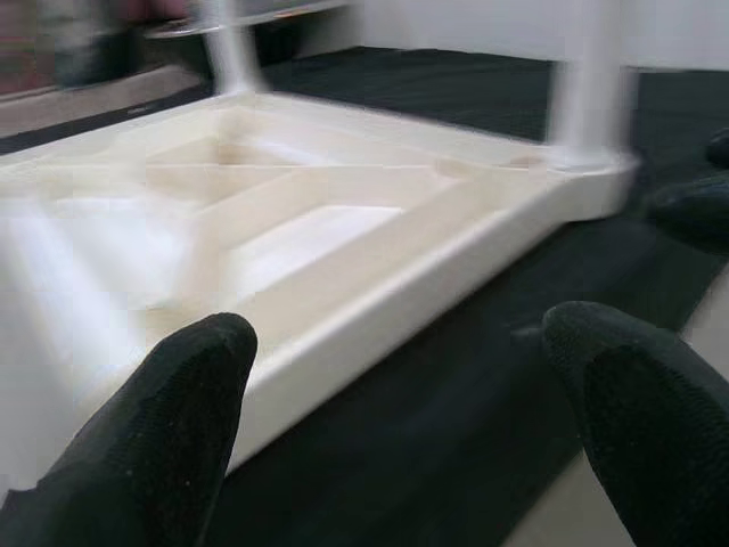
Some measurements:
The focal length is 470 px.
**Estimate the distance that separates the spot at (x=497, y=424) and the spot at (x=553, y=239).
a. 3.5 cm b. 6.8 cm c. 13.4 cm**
c

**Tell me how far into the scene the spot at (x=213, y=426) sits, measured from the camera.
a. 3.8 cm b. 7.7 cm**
b

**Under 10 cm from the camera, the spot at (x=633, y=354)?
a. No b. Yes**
b

